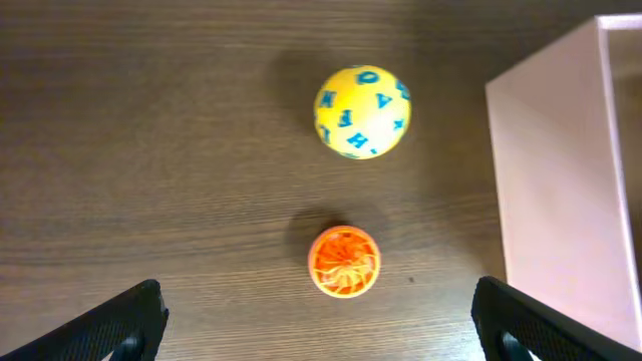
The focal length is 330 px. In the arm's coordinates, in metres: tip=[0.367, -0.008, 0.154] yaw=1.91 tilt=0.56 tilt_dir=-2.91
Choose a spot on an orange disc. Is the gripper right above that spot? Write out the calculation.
Orange disc: at (344, 259)
Going straight down, the gripper lands at: (305, 244)
Error right in the image ≈ 0.027 m
Error up in the image ≈ -0.007 m
Image right, in the arm's axes = (cos(yaw), sin(yaw)) = (cos(1.91), sin(1.91)) = (-0.333, 0.943)
Image up, in the arm's axes = (-sin(yaw), cos(yaw)) = (-0.943, -0.333)
Move = error right · image right + error up · image up = 0.027 · (-0.333, 0.943) + (-0.007) · (-0.943, -0.333) = (-0.002, 0.028) m
New position = tip + move = (0.367, -0.008) + (-0.002, 0.028) = (0.365, 0.020) m
Length of the move = √((-0.002)² + 0.028²) = 0.028 m
Lined up (within 0.02 m)? 0.028 ≥ 0.02, so no
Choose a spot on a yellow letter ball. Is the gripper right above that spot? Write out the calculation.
Yellow letter ball: at (362, 103)
Going straight down, the gripper lands at: (305, 244)
Error right in the image ≈ 0.032 m
Error up in the image ≈ 0.094 m
Image right, in the arm's axes = (cos(yaw), sin(yaw)) = (cos(1.91), sin(1.91)) = (-0.333, 0.943)
Image up, in the arm's axes = (-sin(yaw), cos(yaw)) = (-0.943, -0.333)
Move = error right · image right + error up · image up = 0.032 · (-0.333, 0.943) + 0.094 · (-0.943, -0.333) = (-0.099, -0.001) m
New position = tip + move = (0.367, -0.008) + (-0.099, -0.001) = (0.268, -0.009) m
Length of the move = √((-0.099)² + (-0.001)²) = 0.099 m
Lined up (within 0.02 m)? 0.099 ≥ 0.02, so no
